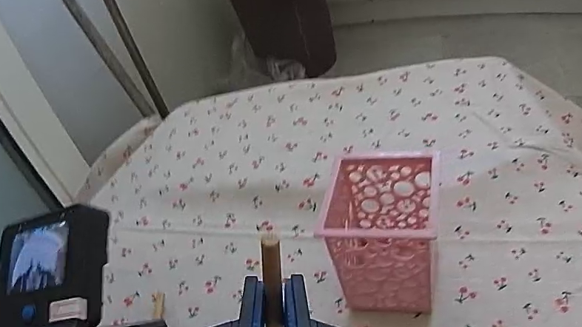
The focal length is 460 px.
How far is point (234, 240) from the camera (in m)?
0.447
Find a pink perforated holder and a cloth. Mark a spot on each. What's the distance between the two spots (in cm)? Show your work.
Pink perforated holder: at (370, 240), depth ≈ 28.7 cm
Cloth: at (539, 257), depth ≈ 32.9 cm
Difference across the image ≈ 16.0 cm
Depth difference = 32.9 - 28.7 = 4.2 cm
Total distance = √(difference across the image² + depth difference²) = √(16.0² + 4.2²) = 16.5 cm
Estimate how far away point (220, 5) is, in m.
1.213
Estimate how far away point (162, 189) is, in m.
0.540
